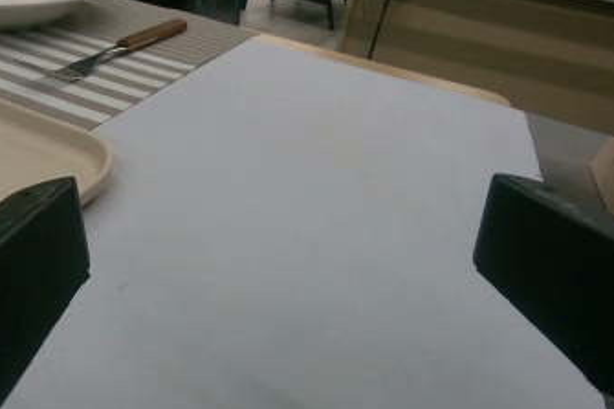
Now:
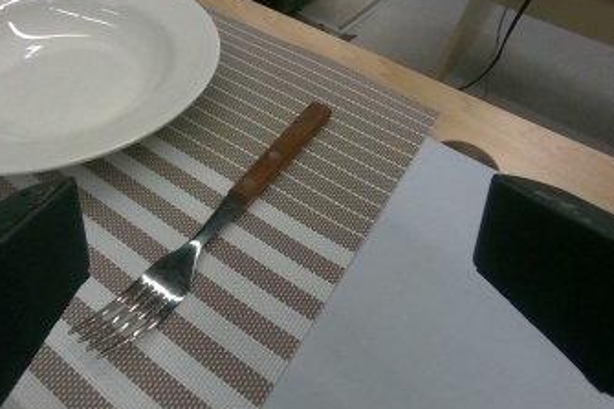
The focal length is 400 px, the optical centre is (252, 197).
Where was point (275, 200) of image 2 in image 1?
[149, 52]
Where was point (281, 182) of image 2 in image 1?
[153, 48]
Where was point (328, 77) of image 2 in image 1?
[189, 18]
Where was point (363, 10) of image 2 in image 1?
hidden
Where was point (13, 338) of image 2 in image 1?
on the gripper
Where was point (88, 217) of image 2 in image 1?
[23, 52]
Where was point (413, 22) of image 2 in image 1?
hidden
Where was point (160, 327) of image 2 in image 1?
[71, 83]
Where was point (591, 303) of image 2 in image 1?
on the gripper
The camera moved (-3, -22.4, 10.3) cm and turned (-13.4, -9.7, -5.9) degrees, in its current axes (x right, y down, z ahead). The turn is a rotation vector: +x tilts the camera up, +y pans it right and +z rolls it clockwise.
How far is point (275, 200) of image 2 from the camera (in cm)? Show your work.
Same point in image 1: (149, 52)
Lens distortion: small
Corrected for the turn = (149, 52) rotated by (13.4, 9.7, 5.9) degrees = (233, -68)
Parallax in y = -68 - 200 = -268 px
Pixels from centre = -68 - 197 = -265 px
Depth = (focal length · move down - pixels from centre · move ahead) / parallax = (400 · (-22.4) - (-265) · 10.3) / (-268) = (-8960 - (-2729.5)) / (-268) = -6230.5 / (-268) = 23.2 cm
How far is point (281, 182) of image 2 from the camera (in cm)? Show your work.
Same point in image 1: (153, 48)
Lens distortion: small
Corrected for the turn = (153, 48) rotated by (13.4, 9.7, 5.9) degrees = (237, -73)
Parallax in y = -73 - 182 = -255 px
Pixels from centre = -73 - 197 = -270 px
Depth = (focal length · move down - pixels from centre · move ahead) / parallax = (400 · (-22.4) - (-270) · 10.3) / (-255) = (-8960 - (-2781)) / (-255) = -6179 / (-255) = 24.2 cm
